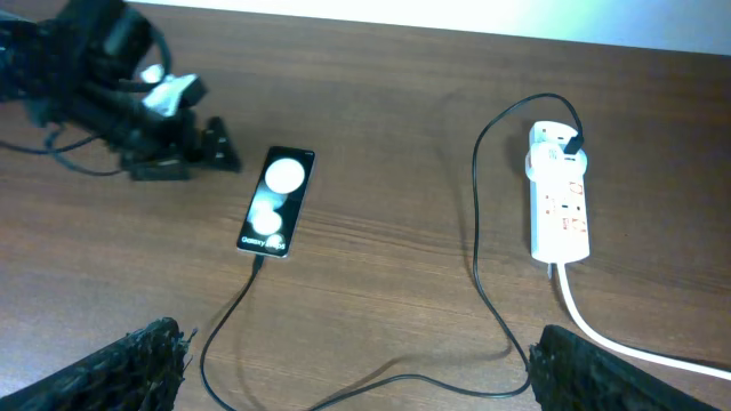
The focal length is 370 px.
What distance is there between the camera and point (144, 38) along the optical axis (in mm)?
364

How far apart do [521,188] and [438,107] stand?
0.180m

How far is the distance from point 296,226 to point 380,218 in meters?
0.115

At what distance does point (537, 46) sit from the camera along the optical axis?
2.108 ft

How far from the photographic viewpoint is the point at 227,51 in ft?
2.135

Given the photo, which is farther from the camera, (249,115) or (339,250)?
(249,115)

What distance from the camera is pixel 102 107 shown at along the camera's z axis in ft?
1.129

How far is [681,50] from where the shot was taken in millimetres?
630

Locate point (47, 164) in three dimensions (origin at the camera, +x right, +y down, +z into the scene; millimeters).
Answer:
(-479, -61, 558)

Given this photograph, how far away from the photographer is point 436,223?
1.651 feet

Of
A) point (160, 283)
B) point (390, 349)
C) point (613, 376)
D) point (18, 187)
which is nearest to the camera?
point (613, 376)

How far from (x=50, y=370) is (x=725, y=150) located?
954mm

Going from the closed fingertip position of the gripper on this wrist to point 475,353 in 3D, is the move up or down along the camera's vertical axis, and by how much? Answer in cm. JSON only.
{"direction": "down", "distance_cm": 13.9}

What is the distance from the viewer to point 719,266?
47.1cm

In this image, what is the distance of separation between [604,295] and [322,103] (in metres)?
0.479

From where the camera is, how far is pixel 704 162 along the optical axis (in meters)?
0.537

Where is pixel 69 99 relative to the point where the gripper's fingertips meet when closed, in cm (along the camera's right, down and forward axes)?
(-24.7, -12.3, 21.4)

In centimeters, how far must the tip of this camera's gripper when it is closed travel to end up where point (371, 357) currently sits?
36.8

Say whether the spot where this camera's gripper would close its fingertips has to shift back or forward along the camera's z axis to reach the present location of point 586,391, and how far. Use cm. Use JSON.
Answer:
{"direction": "back", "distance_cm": 1.9}

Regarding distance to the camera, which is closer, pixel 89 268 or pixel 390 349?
pixel 390 349

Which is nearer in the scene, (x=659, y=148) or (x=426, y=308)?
(x=426, y=308)

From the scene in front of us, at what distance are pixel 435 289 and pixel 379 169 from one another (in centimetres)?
18.7

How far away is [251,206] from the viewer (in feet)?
1.692

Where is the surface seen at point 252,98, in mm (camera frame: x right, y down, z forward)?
(-178, -173, 605)

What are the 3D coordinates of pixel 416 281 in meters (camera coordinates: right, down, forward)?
(0.069, 0.097, 0.470)

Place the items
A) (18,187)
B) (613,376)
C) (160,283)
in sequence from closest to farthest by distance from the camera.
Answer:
(613,376) → (160,283) → (18,187)

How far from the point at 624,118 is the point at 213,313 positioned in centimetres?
66.3
